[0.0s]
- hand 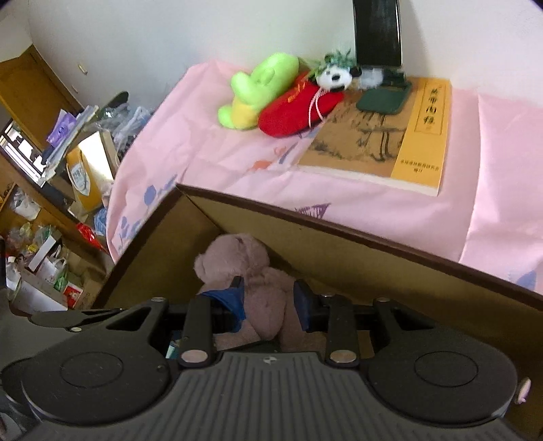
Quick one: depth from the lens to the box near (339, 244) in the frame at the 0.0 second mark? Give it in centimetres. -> 13.4 centimetres.
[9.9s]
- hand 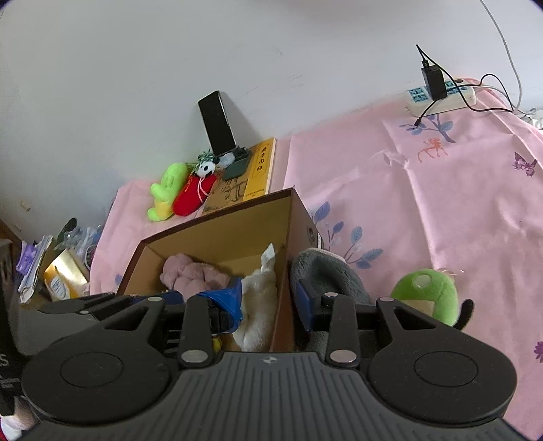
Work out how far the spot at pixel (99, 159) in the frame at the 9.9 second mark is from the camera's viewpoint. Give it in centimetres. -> 74.6 centimetres.
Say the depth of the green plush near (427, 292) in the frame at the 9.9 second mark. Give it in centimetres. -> 17.4 centimetres.
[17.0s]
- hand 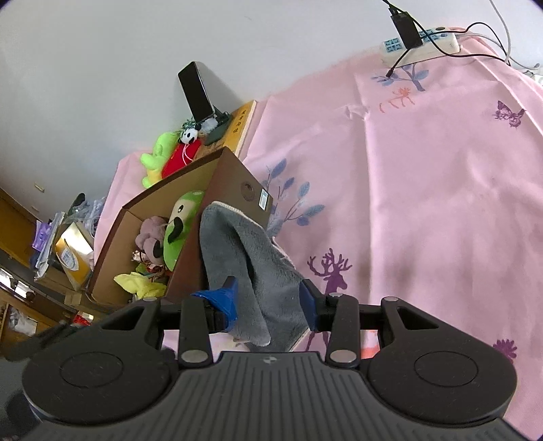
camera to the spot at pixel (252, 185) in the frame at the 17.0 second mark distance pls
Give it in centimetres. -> 32.7 centimetres.
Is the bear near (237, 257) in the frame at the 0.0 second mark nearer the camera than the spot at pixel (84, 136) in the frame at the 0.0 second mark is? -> Yes.
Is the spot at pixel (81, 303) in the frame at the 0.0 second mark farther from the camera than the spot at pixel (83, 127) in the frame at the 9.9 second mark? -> Yes.
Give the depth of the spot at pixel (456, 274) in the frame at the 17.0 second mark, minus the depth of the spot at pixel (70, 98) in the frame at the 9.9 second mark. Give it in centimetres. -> -39.0 centimetres.
